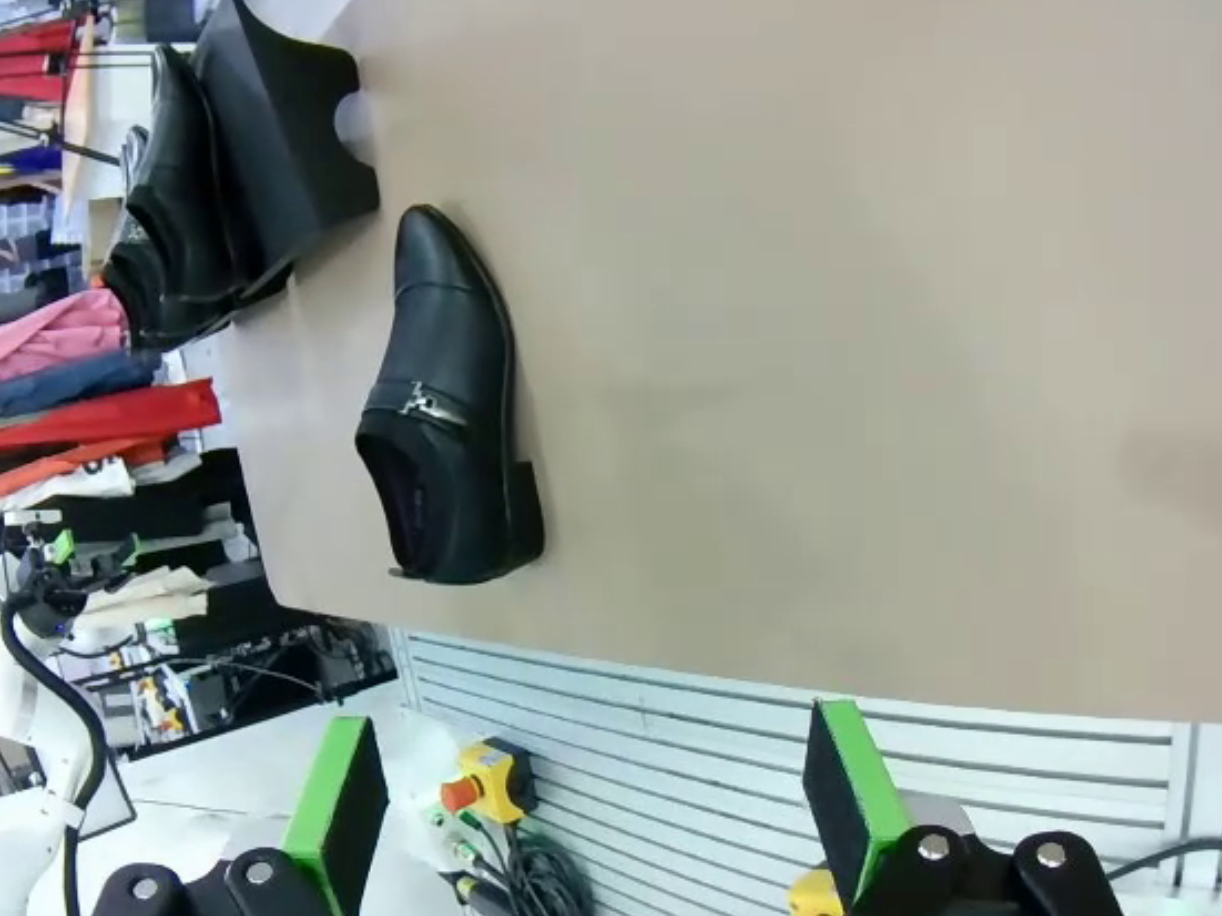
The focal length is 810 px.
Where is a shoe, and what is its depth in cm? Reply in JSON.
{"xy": [435, 438], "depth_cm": 51.2}
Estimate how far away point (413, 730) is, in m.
1.085
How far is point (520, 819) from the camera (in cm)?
96.0
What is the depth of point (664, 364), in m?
0.444
